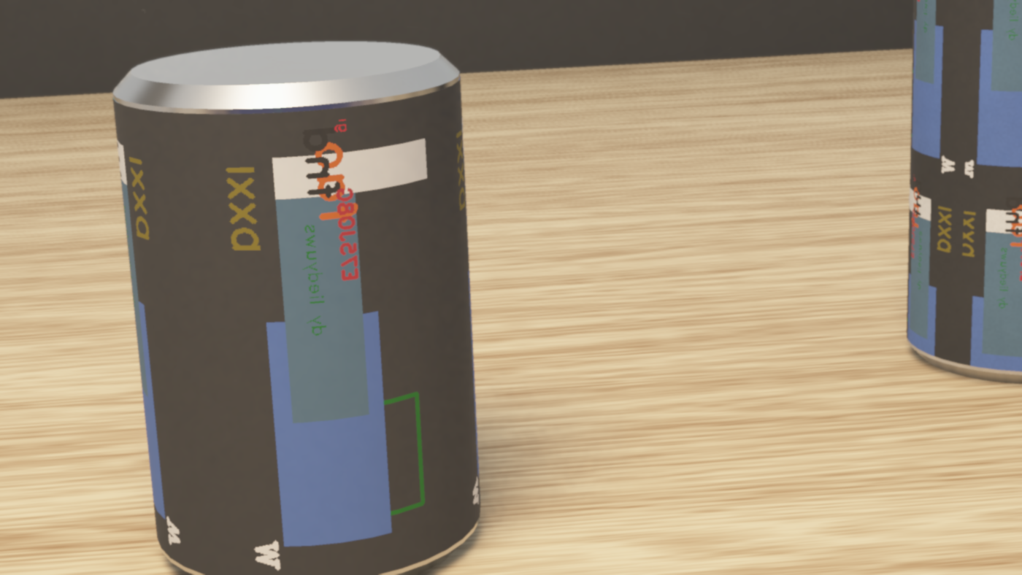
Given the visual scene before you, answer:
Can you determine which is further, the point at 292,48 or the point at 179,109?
the point at 292,48

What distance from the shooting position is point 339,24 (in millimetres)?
1098

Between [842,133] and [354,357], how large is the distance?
1.819 ft

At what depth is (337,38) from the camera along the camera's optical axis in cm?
110.0

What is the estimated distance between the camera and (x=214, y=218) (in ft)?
1.13

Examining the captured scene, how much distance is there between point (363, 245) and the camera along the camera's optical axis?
0.35 metres

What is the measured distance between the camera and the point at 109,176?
0.83 metres

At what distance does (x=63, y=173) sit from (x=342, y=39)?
0.30m

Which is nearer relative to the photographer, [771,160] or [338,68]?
[338,68]

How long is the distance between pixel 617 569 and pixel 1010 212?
167 mm

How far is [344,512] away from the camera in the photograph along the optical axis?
359mm

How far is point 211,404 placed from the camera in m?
0.36

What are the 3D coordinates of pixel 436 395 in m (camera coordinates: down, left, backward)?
(0.023, 0.016, -0.367)

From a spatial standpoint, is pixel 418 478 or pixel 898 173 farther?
pixel 898 173

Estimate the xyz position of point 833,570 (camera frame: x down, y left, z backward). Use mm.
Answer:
(61, -69, -371)

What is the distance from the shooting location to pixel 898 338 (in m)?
0.53
